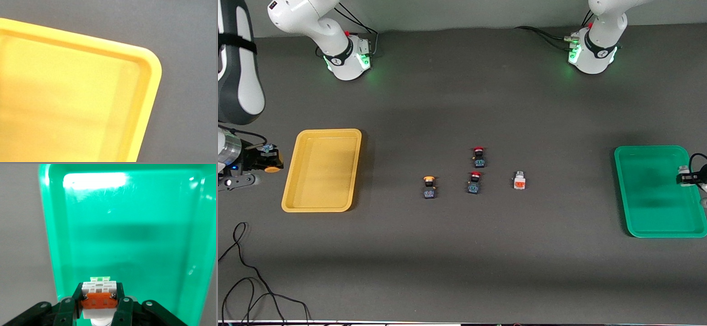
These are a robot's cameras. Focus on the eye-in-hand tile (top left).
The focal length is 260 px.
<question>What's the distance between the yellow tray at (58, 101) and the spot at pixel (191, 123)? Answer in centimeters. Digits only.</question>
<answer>21.5</answer>
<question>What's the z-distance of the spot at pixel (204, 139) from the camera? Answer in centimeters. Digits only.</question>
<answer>42.9</answer>
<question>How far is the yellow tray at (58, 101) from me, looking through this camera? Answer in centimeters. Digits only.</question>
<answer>38.8</answer>
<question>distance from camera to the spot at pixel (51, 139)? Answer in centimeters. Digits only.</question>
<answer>39.8</answer>
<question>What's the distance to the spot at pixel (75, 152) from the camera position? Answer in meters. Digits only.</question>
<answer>0.406</answer>
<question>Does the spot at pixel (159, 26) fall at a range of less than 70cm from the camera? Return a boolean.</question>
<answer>true</answer>
